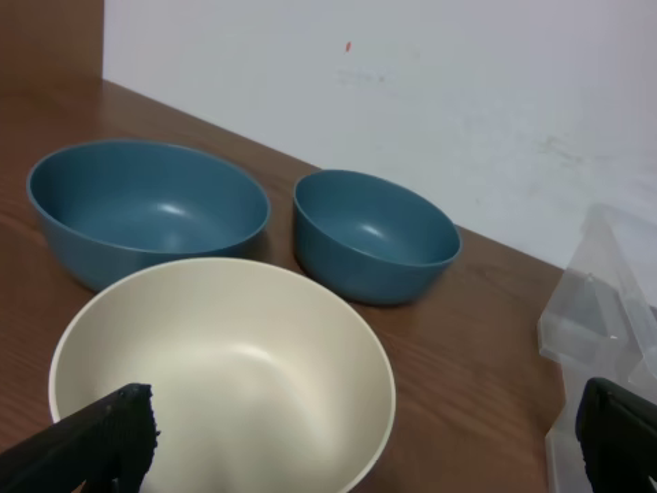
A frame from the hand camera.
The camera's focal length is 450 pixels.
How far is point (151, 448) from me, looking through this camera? 3.8 in
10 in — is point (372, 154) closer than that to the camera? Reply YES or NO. NO
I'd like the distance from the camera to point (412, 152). 22.7 in
